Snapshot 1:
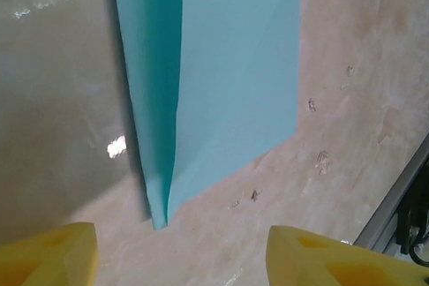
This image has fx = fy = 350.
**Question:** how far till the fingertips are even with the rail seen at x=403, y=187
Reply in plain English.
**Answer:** About 21.0 cm, forward only.

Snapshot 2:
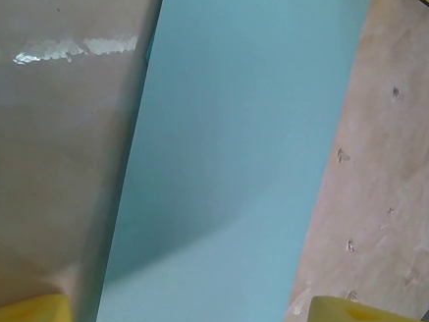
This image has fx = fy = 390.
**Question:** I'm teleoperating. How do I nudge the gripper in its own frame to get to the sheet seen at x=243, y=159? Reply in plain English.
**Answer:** Move 1.7 cm to the right, 2.1 cm up and 4.5 cm forward.

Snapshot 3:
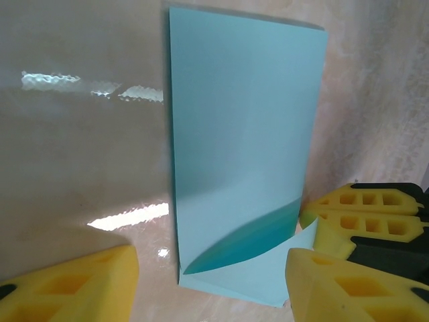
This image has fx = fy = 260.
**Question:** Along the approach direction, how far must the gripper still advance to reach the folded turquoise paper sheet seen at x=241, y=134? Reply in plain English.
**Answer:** I'd say 4.0 cm.

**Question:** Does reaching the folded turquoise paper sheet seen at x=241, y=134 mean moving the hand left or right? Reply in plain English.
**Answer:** Right!

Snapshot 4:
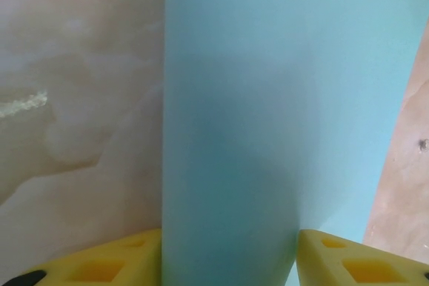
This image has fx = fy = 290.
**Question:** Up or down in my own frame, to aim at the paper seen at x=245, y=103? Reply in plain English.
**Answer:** Go up.

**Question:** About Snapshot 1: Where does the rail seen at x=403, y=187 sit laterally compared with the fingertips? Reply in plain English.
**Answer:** It comes to 22.2 cm to the right.

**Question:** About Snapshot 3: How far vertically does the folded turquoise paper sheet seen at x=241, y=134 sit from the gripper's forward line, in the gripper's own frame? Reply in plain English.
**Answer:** Offset is 3.3 cm up.

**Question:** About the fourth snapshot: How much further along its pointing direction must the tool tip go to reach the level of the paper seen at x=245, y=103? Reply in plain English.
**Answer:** That'd be 0.9 cm.

